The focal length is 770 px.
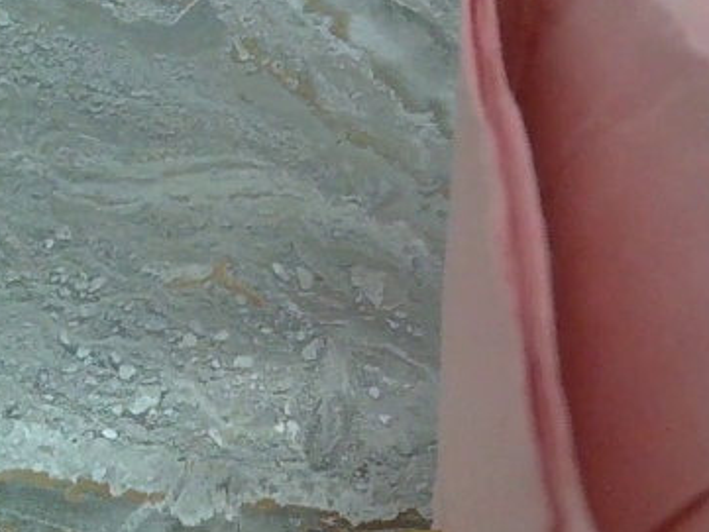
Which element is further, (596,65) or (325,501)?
(325,501)

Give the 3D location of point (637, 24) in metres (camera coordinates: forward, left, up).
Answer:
(0.077, -0.029, 0.025)

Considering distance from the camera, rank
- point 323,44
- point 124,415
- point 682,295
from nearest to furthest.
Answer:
point 682,295, point 124,415, point 323,44

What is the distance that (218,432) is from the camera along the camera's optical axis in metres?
0.176

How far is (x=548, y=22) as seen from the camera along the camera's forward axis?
83mm

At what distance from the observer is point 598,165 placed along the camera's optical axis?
0.239 ft

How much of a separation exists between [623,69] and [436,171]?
122 millimetres

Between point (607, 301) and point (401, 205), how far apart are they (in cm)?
12.9

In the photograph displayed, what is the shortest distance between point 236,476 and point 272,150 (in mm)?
75

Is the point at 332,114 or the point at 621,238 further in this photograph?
the point at 332,114

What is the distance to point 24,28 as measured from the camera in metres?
0.176

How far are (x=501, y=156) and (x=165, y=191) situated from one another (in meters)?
0.124

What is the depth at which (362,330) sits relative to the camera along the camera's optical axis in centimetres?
18.7

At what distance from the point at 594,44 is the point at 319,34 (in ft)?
0.406

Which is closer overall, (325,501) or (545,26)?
(545,26)

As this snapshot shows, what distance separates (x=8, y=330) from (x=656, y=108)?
0.465ft

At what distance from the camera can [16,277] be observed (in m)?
0.170

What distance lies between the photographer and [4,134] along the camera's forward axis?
17.2cm

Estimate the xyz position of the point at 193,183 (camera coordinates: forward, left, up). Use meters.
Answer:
(0.181, 0.036, 0.019)

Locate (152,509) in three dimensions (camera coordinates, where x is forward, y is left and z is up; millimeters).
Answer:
(171, 43, -53)

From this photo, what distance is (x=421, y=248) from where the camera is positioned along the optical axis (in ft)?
0.634

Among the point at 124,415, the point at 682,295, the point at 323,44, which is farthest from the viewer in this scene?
the point at 323,44

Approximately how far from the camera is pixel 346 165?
7.51 inches
